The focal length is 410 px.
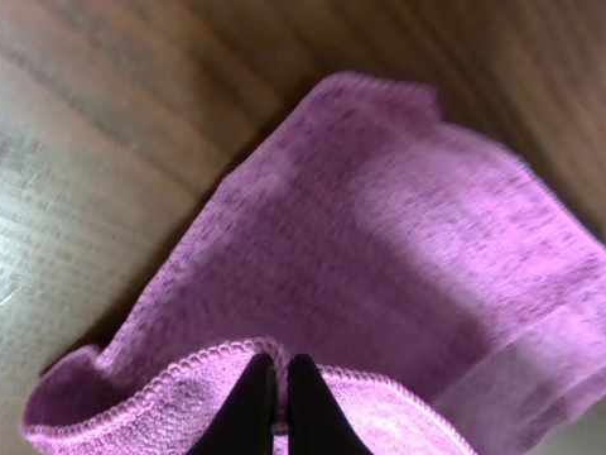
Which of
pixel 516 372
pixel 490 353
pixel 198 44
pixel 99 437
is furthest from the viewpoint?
pixel 516 372

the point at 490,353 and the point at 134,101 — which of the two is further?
the point at 490,353

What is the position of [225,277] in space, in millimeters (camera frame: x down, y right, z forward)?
(16, -25, 128)

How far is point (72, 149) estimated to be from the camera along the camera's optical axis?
0.312 ft

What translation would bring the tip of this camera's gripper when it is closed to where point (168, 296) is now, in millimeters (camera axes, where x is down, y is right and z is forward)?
(-13, -34, 29)

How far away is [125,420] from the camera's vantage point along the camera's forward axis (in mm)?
119

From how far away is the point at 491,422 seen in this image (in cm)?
24.2

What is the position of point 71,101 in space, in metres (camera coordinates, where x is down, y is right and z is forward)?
(-0.029, -0.053, 0.090)

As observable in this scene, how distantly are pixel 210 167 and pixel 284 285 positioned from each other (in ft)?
0.163

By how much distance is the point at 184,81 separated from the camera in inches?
3.79

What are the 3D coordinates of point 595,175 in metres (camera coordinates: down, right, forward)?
(-0.020, 0.114, 0.166)

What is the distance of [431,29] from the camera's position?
11.1cm

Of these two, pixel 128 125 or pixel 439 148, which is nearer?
pixel 128 125

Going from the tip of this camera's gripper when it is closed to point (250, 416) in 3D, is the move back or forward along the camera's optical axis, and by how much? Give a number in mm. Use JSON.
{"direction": "back", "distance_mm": 31}

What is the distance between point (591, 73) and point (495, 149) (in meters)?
0.040

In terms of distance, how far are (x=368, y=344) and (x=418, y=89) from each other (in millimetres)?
102

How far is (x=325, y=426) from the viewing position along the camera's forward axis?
62mm

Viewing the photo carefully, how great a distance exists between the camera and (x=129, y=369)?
5.17 inches

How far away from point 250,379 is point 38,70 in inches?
3.11

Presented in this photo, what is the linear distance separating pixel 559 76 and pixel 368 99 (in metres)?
0.068

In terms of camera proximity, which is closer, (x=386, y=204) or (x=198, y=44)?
(x=198, y=44)

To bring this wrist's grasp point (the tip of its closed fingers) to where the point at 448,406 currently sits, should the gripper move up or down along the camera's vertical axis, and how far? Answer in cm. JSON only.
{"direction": "down", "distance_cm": 5.7}

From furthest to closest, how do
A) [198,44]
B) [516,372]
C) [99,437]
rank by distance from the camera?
[516,372] → [99,437] → [198,44]

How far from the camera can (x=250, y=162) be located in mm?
113

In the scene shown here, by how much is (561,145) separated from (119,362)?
0.170 metres

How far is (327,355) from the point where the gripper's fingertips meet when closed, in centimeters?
7.3

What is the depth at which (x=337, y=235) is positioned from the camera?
5.37 inches
